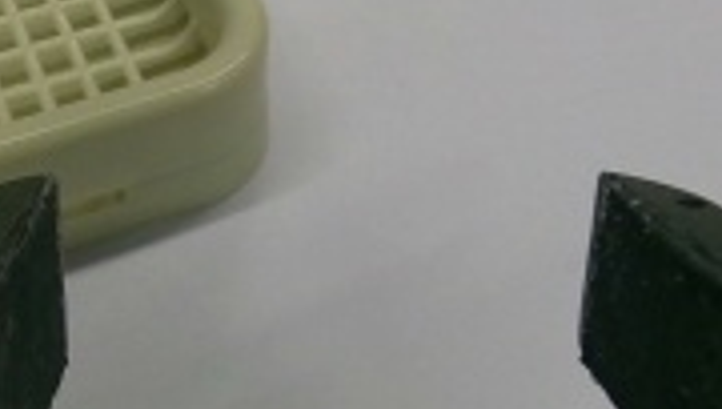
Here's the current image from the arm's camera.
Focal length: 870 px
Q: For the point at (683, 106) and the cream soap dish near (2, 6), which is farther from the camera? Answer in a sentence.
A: For the point at (683, 106) versus the cream soap dish near (2, 6), the deeper object is the point at (683, 106).
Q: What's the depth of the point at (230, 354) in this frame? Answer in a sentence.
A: The estimated depth of the point at (230, 354) from the camera is 15.5 cm.
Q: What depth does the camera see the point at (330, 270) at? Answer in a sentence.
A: Along the camera's viewing axis, the point at (330, 270) is 16.8 cm out.
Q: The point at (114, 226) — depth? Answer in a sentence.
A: The photo places the point at (114, 226) at a depth of 16.2 cm.
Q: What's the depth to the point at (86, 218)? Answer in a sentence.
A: The z-distance from the camera to the point at (86, 218) is 15.5 cm.
